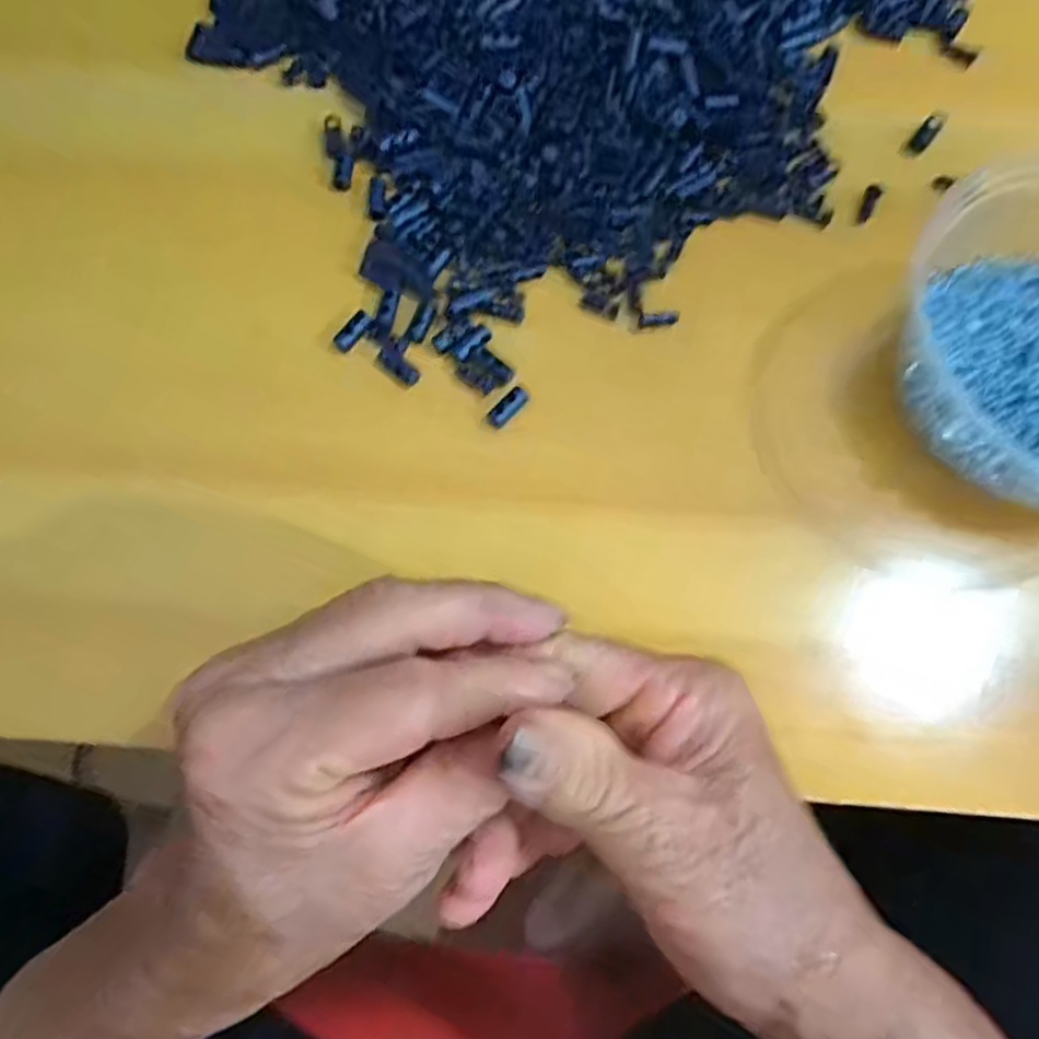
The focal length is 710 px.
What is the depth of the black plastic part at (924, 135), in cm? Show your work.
Endpoints: (940, 115), (908, 155)
Real size ≈ 2.3 cm
Size in pixels = √((940 - 908)² + (155 - 115)²) = 51 px
Depth = focal length × real size / size in pixels = 710 × 2.3 / 51 = 32.0 cm
